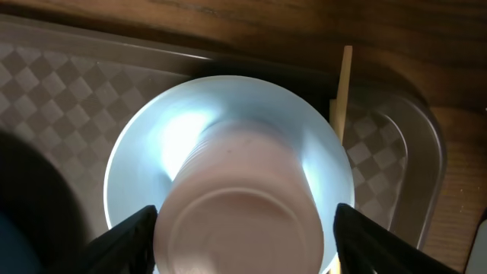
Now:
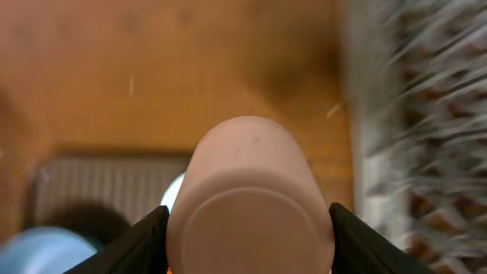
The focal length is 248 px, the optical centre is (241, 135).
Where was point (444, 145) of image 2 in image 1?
out of view
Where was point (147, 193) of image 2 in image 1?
[94, 108]
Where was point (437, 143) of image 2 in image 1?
out of view
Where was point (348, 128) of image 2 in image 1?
out of view
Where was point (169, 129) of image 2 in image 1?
out of view
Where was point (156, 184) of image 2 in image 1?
[115, 92]
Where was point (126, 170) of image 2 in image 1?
[46, 49]
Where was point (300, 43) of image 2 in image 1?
out of view
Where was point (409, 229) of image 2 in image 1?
out of view
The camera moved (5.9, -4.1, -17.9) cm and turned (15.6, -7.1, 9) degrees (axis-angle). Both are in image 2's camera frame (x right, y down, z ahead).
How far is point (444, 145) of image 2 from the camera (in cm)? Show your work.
Match in image 1: out of view, so can't triangulate
Estimated depth ≈ 28.9 cm
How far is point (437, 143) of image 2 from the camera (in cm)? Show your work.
Match in image 1: out of view, so can't triangulate
Estimated depth ≈ 29.1 cm
